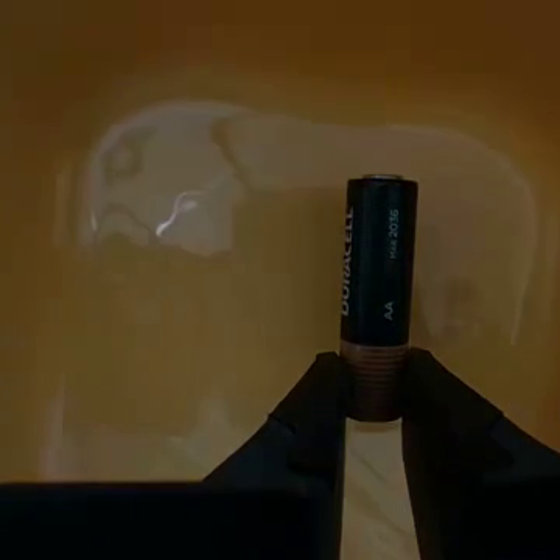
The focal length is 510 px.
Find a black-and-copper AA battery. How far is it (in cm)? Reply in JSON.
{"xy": [381, 195], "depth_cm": 9.5}
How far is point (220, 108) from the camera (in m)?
0.117
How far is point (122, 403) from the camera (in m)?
0.123
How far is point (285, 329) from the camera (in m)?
0.122
